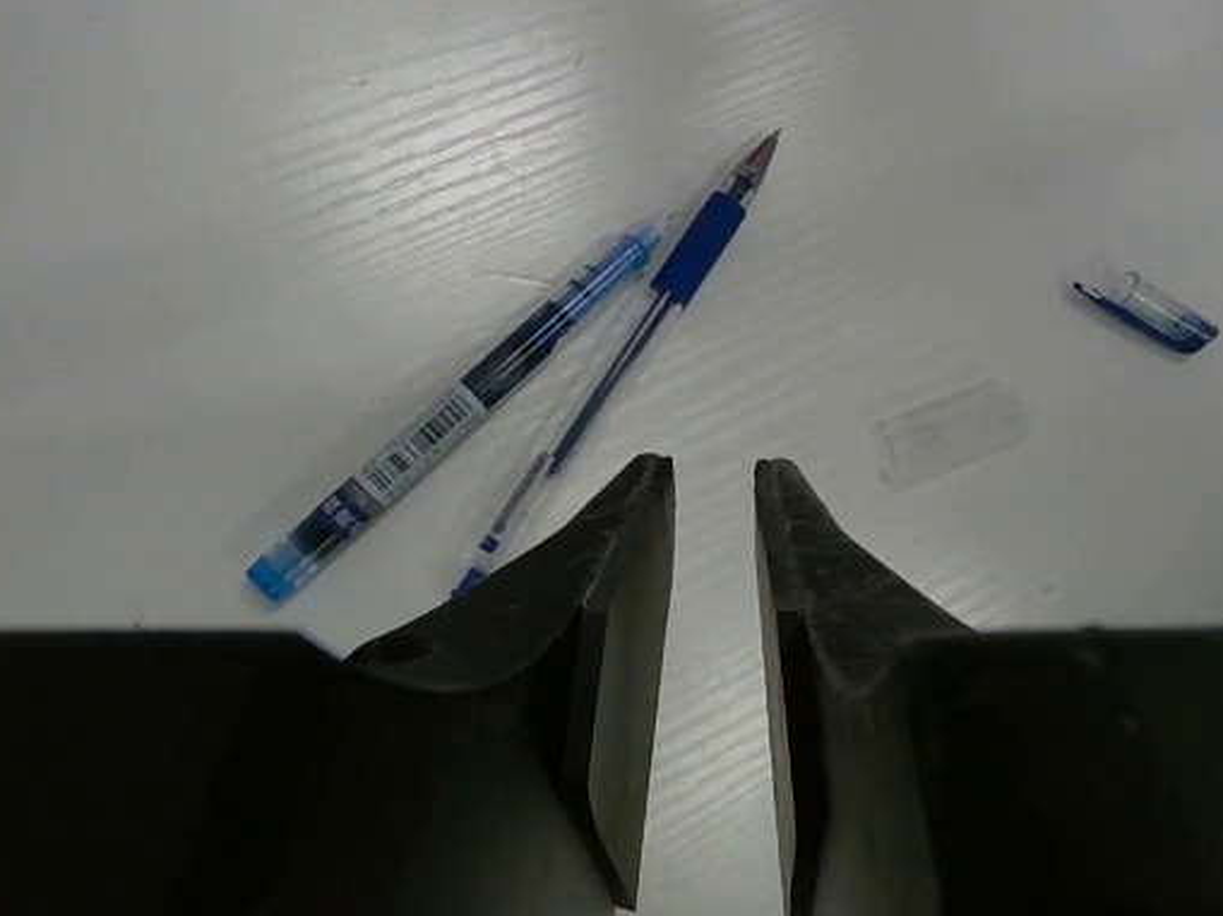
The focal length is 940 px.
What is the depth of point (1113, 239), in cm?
27.5
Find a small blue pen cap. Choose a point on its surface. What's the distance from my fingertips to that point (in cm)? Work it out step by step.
Where the fingertips would meet: at (709, 474), depth ~ 14.9 cm
Small blue pen cap: at (1149, 313), depth ~ 27.2 cm
Ahead = object depth - fingertip depth = 27.2 - 14.9 = 12.3 cm
Right of the fingertips ~ 12.3 cm
Down from the fingertips ~ -3.3 cm
Total distance = sqrt(ahead**2 + right**2 + down**2) = sqrt(12.3**2 + 12.3**2 + (-3.3)**2) = 17.7 cm
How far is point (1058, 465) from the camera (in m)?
0.259
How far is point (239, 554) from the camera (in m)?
0.191
